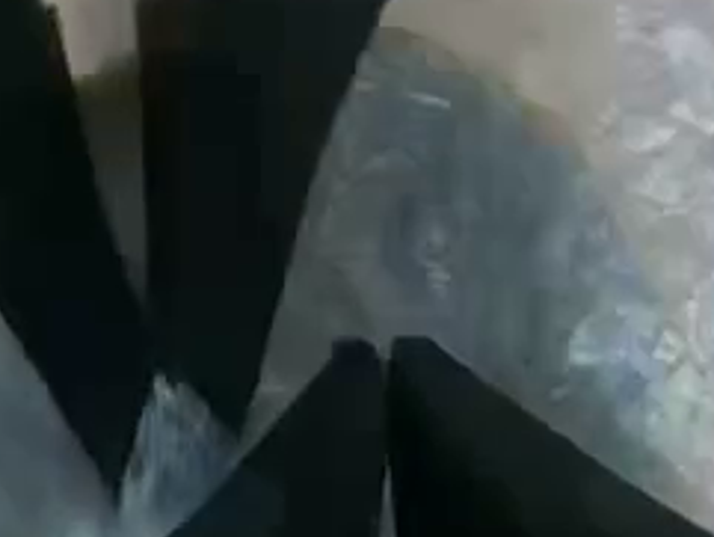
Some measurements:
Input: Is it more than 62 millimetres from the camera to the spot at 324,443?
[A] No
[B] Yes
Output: B
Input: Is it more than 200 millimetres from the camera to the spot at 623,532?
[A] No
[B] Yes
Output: A
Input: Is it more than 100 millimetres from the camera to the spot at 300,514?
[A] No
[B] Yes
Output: A
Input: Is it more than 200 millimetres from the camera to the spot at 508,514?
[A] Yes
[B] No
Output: B
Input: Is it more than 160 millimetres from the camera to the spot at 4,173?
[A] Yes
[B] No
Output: B
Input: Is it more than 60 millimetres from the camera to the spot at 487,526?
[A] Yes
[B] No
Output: A
